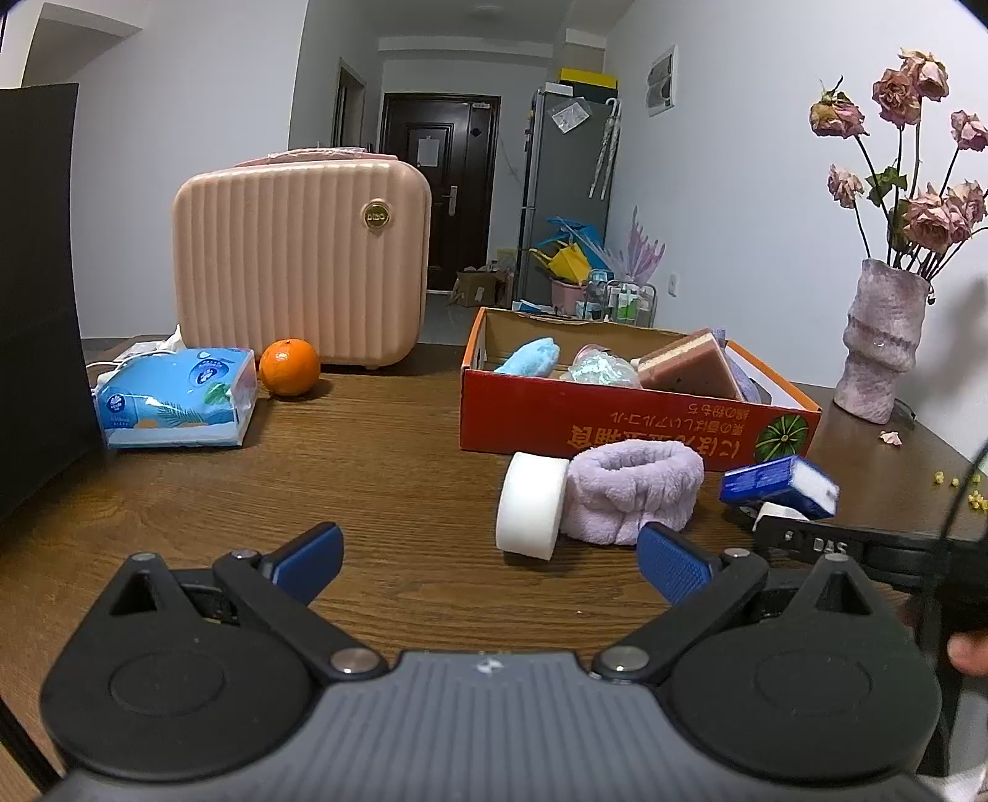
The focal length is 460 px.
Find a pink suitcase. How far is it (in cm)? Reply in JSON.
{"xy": [310, 246], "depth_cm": 43.3}
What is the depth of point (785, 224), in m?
1.02
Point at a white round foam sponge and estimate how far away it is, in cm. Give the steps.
Pixel: (530, 511)
Endpoints: (521, 553), (541, 456)
Size in pixels = √((541 − 521)² + (553 − 456)²) = 99 px
Real size ≈ 5.4 cm
Depth = focal length × real size ÷ size in pixels = 460 × 5.4 ÷ 99 = 25.1 cm
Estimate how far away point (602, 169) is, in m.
2.66
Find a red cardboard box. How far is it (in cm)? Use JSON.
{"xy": [506, 413], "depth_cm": 35.3}
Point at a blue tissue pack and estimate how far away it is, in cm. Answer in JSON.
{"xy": [193, 396], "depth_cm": 31.0}
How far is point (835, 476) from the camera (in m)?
0.38
